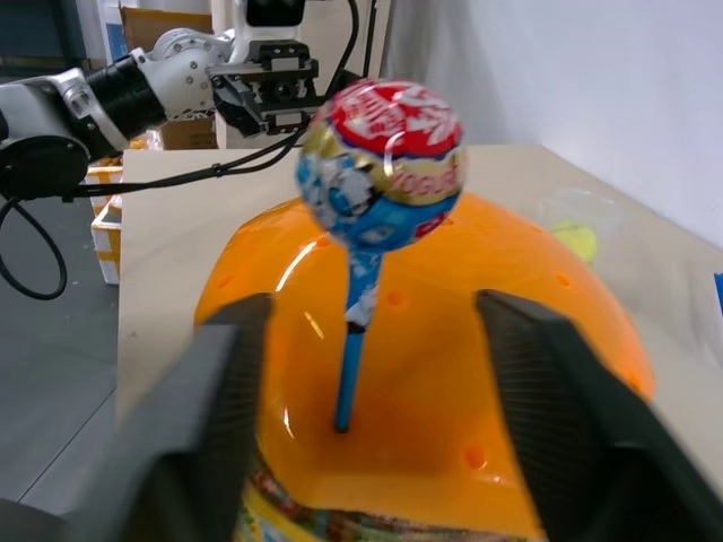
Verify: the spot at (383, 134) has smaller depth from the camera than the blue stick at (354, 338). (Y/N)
Y
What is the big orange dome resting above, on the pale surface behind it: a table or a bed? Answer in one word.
Table
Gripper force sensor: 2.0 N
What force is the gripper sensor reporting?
The gripper force sensor reports 2.0 N.
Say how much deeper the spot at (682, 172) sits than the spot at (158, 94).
33.4cm
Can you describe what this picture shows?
A wrapped lollipop stands upright in a shiny orange dome with small holes, between two dark gripper fingers, with a robot arm and a pale table behind it.
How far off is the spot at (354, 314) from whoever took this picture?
9.1cm
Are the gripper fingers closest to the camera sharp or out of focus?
Out of focus
